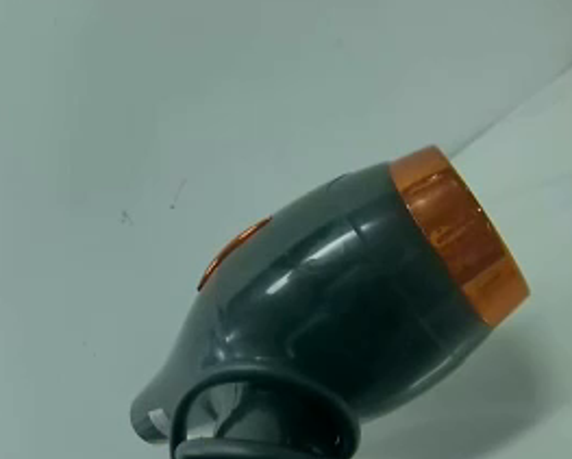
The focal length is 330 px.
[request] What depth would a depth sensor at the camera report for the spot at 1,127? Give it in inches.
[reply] About 15.0 inches.
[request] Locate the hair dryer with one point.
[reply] 362,307
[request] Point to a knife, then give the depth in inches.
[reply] No knife in this image.
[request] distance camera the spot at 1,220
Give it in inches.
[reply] About 16.4 inches.
